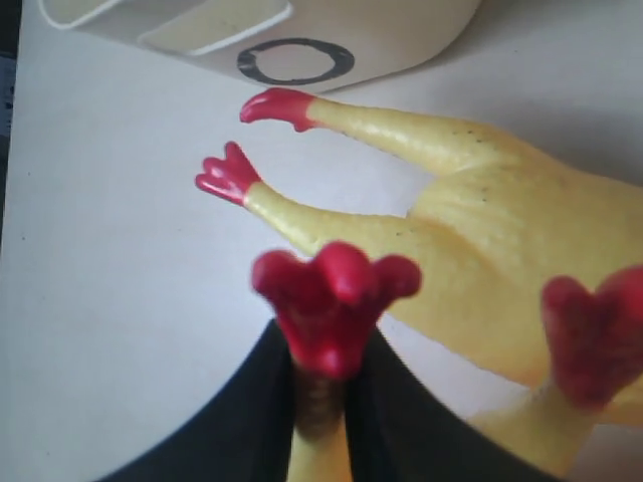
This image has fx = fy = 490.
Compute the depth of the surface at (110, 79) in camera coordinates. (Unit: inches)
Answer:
20 inches
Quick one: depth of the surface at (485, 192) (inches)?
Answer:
6 inches
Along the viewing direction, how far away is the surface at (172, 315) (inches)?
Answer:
16 inches
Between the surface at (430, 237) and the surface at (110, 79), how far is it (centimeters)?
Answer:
46 centimeters
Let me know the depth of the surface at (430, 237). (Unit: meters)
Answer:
0.16 meters
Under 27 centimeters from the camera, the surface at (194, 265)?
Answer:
no
